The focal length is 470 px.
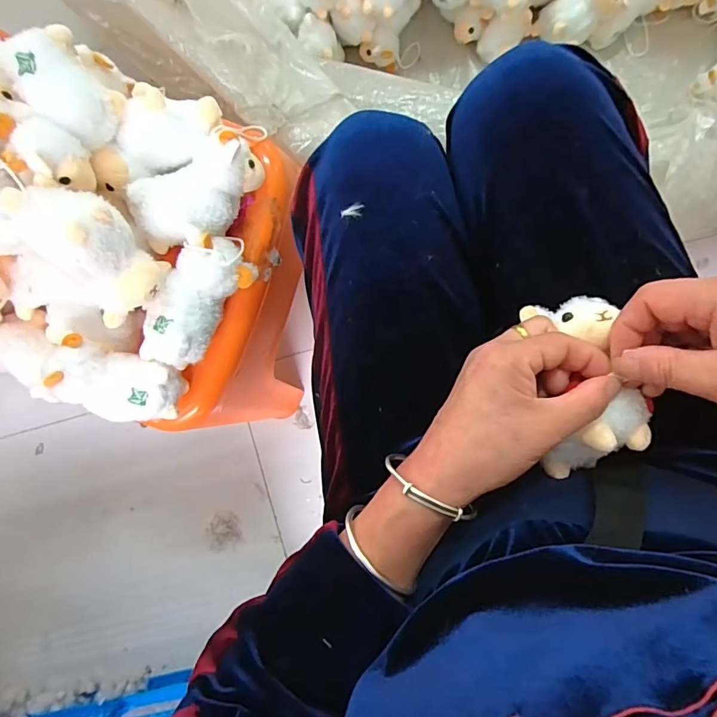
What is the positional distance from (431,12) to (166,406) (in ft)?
2.32

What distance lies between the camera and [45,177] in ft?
1.18

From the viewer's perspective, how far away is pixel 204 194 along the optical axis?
0.42m

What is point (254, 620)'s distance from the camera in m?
0.31

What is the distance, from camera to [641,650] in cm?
19.4

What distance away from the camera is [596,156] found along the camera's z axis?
29.5cm

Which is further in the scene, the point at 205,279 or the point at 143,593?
the point at 143,593

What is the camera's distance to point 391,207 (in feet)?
1.08

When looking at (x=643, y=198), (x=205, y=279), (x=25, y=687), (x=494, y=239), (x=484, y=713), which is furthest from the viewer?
(x=25, y=687)

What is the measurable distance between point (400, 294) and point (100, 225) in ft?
0.77

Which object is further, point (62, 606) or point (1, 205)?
point (62, 606)

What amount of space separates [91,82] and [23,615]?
0.94m

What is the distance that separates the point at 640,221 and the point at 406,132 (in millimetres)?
169

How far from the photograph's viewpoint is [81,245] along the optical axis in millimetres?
348

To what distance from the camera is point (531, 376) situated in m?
0.28

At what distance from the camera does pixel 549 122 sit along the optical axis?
0.965 feet

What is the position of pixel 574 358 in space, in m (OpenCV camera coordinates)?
(0.132, 0.000, 0.287)

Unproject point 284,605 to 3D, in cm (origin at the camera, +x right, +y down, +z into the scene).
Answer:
(-4.8, 16.1, 30.5)

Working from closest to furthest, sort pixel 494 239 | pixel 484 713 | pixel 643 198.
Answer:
1. pixel 484 713
2. pixel 643 198
3. pixel 494 239

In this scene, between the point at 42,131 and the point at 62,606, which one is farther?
the point at 62,606

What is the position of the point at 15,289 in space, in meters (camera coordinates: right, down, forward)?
(-0.310, -0.062, 0.424)

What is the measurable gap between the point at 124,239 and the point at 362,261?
19.9 centimetres

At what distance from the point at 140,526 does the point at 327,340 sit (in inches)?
27.87
